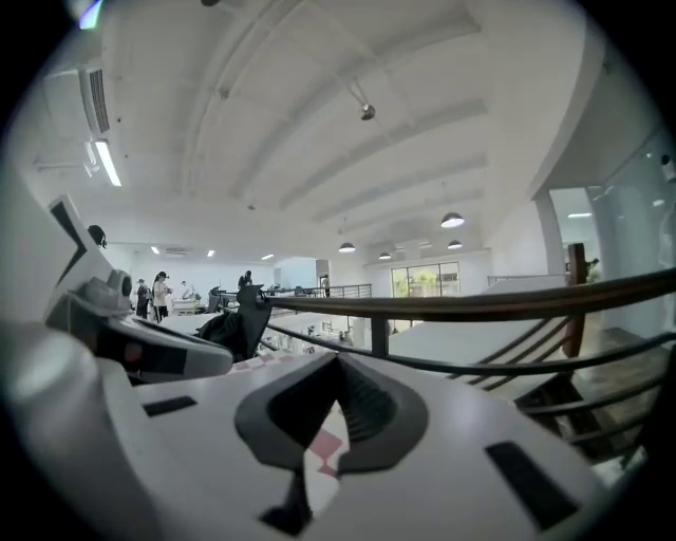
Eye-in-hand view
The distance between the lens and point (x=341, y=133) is 2.33 m.
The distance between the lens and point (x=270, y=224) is 4.54 m.
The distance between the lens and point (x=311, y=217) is 5.17 m.
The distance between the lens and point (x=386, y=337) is 0.56 m.
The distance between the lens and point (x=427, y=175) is 3.23 m.
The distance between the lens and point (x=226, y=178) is 2.81 m.
